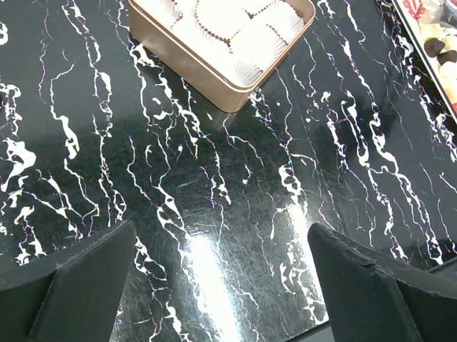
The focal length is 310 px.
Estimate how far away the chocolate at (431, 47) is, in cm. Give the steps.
True span ≈ 3.3 cm
Endpoints: (426, 53), (439, 40)
Span in the image = √((439 - 426)² + (53 - 40)²) = 18 px
Distance from the camera = focal length · true span / span in the image = 310 · 3.3 / 18 = 56.8 cm
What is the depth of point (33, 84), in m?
0.348
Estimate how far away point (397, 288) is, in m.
0.079
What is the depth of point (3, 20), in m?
0.355
